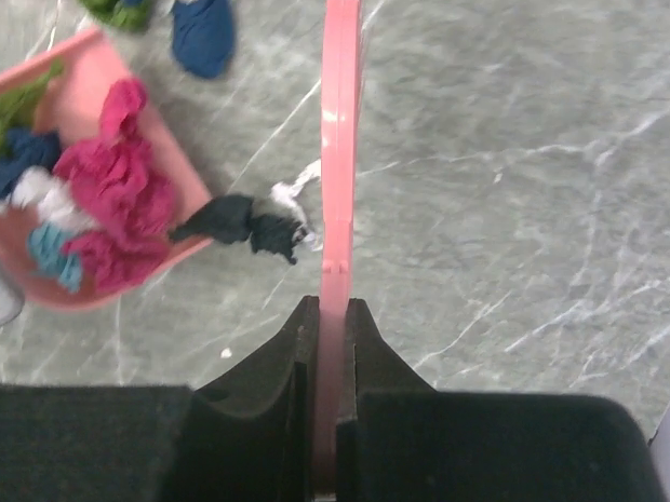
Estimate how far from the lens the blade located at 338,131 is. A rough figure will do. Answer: About 138 millimetres.
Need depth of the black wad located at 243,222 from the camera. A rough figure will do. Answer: About 336 millimetres.
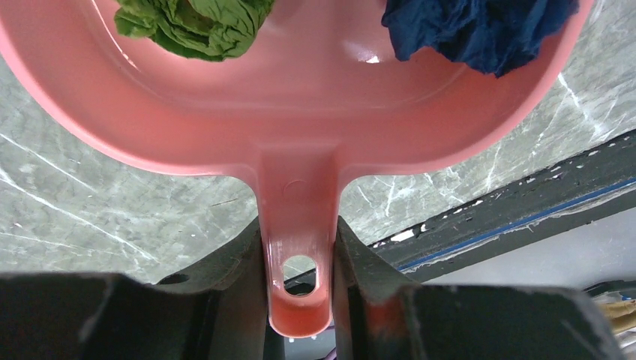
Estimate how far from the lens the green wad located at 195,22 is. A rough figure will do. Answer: About 86 millimetres.
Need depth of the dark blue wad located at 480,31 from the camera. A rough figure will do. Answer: About 85 millimetres.
